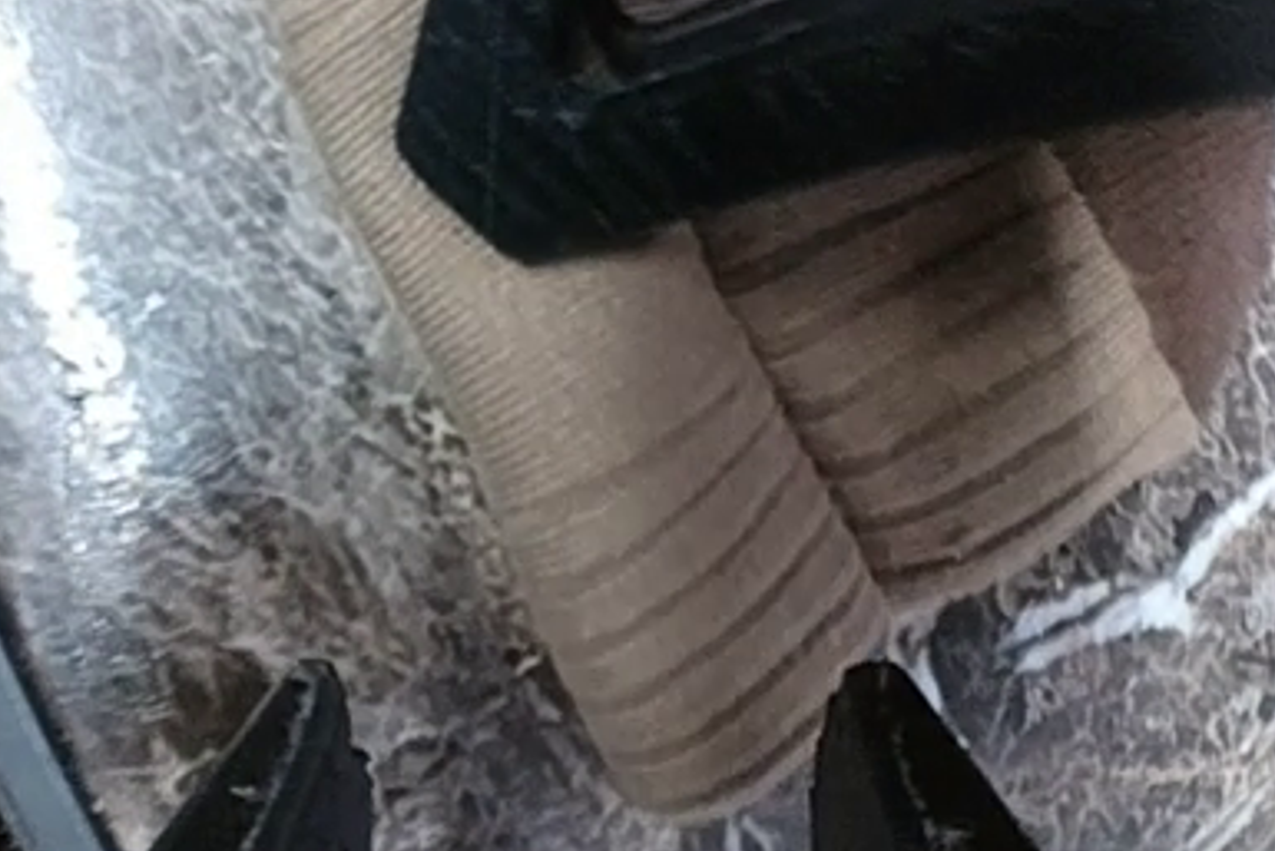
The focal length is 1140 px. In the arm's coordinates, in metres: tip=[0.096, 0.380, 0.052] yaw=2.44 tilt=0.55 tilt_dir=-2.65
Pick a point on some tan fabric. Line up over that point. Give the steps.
Tan fabric: pixel (766, 425)
Going straight down, the gripper lands at: (557, 652)
Offset right in the picture ≈ 0.019 m
Offset up in the picture ≈ 0.019 m
Picture right, in the arm's axes = (cos(yaw), sin(yaw)) = (cos(2.44), sin(2.44)) = (-0.764, 0.645)
Picture up, in the arm's axes = (-sin(yaw), cos(yaw)) = (-0.645, -0.764)
Move = offset right · picture right + offset up · picture up = 0.019 · (-0.764, 0.645) + 0.019 · (-0.645, -0.764) = (-0.027, -0.002) m
Goal = tip + move = (0.096, 0.380) + (-0.027, -0.002) = (0.069, 0.378) m
Length of the move = √((-0.027)² + (-0.002)²) = 0.027 m
Lined up to begin with (within 0.02 m)? 0.027 ≥ 0.02, so no
